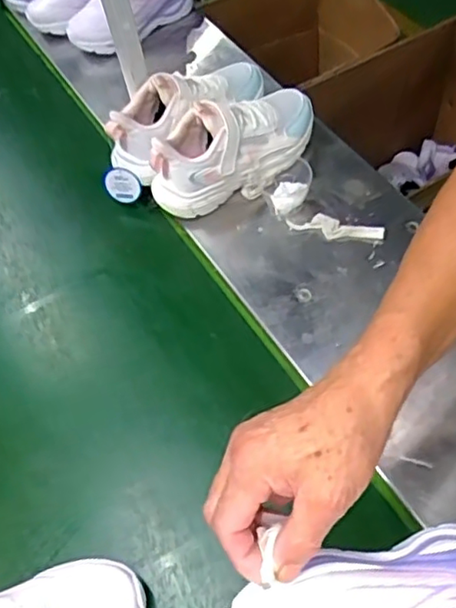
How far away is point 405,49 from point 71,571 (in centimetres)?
116.4

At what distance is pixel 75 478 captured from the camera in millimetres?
616

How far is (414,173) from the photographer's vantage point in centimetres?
148.4

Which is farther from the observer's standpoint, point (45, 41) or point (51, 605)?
point (45, 41)

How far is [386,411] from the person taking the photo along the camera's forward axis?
13.51 inches

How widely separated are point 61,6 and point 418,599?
0.98 meters

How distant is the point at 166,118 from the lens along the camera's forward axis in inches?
28.90

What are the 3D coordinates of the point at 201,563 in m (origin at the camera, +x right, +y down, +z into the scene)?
(-0.024, 0.239, 0.559)

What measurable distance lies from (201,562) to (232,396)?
17.2cm

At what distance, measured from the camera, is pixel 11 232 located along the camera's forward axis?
823 millimetres

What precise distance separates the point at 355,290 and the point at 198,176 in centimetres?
22.4

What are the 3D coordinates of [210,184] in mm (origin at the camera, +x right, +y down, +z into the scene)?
(-20, -142, 724)

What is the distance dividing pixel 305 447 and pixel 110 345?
0.40 meters

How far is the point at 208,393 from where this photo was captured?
659mm

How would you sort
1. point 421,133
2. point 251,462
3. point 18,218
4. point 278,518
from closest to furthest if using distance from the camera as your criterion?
point 251,462 < point 278,518 < point 18,218 < point 421,133

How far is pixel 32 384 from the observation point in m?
0.68

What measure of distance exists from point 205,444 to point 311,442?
12.39 inches

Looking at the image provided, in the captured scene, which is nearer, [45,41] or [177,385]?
[177,385]

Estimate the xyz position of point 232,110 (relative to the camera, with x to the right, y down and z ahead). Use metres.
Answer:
(0.007, -0.232, 0.729)

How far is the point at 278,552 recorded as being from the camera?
352 mm

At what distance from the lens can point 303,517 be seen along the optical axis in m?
0.34

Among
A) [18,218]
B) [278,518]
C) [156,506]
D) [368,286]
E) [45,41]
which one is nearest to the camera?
[278,518]
